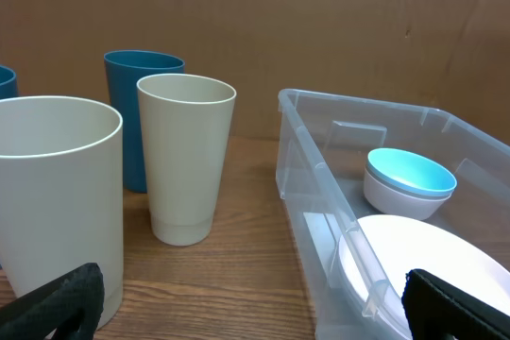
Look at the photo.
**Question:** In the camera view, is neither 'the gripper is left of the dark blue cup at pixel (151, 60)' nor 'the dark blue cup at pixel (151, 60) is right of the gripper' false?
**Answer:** No.

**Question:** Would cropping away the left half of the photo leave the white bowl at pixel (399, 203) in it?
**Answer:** Yes.

